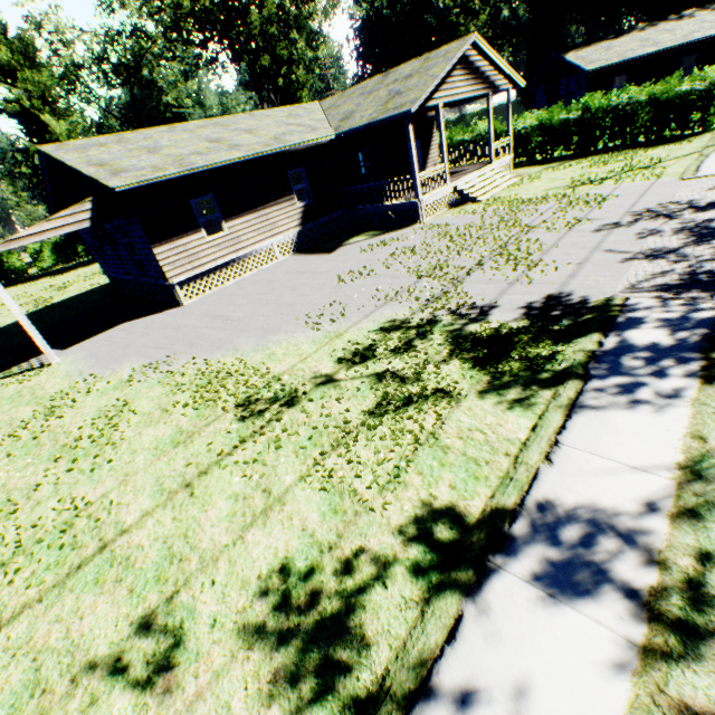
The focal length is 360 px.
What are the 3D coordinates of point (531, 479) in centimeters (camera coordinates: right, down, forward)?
(198, 140, 408)

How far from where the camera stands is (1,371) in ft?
42.4

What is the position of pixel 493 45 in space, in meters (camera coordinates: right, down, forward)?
(16.71, -38.43, 44.00)

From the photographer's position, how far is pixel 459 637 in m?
3.00

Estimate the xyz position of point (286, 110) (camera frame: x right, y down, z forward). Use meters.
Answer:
(-4.14, -14.44, 20.86)

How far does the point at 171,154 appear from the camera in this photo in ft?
45.3

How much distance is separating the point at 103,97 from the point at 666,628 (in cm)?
7885

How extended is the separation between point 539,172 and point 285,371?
20.8 metres

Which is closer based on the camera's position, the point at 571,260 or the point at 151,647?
the point at 151,647

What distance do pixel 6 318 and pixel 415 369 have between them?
27.5 m

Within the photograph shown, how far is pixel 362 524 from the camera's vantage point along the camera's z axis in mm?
4223

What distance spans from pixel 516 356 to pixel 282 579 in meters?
4.96

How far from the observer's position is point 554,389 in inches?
211

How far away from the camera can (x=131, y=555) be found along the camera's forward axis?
4.64 m

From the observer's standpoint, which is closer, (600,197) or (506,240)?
(506,240)

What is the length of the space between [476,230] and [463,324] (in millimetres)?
7324

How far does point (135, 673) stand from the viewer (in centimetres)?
346

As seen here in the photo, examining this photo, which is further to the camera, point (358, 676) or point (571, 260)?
point (571, 260)

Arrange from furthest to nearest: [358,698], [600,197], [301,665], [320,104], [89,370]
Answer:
[320,104]
[600,197]
[89,370]
[301,665]
[358,698]

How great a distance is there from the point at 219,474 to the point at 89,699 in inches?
104

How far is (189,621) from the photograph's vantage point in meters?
3.75

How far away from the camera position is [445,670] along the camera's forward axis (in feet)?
9.32

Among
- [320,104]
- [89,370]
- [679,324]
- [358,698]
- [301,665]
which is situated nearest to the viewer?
[358,698]
